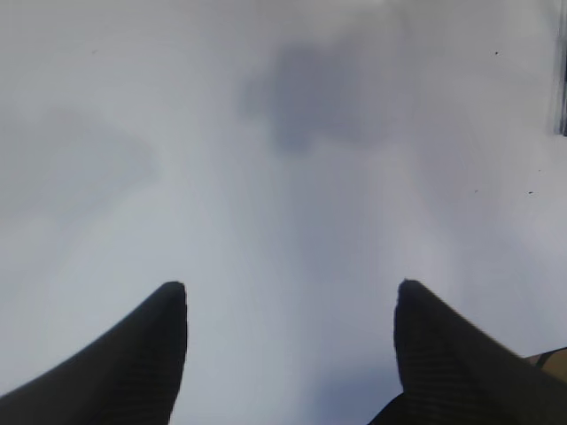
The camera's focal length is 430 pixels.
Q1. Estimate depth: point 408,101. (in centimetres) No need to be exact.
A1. Around 29 cm.

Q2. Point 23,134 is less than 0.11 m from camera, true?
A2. No.

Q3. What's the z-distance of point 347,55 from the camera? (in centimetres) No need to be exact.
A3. Around 28 cm.

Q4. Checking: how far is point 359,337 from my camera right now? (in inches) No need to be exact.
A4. Around 12 in.

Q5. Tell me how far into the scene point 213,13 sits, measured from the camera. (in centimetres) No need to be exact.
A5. Around 27 cm.

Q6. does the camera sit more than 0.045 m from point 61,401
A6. Yes.

